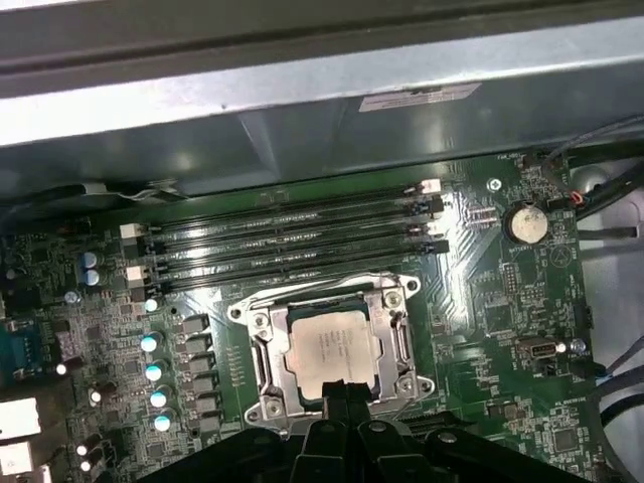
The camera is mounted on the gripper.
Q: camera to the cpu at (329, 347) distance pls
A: 20.7 centimeters
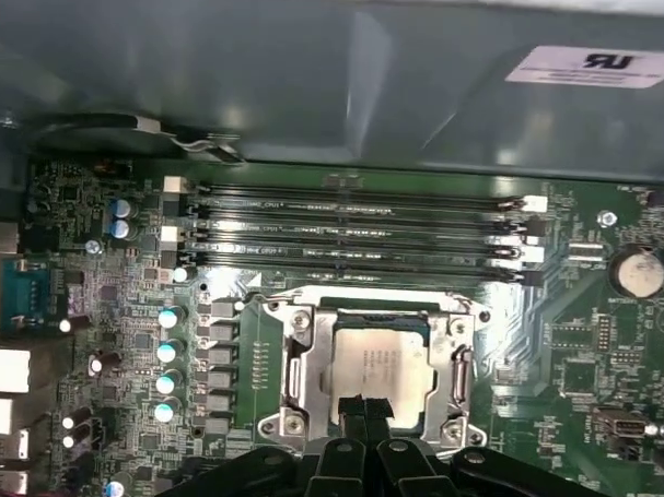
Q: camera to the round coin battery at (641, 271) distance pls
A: 18.7 centimeters
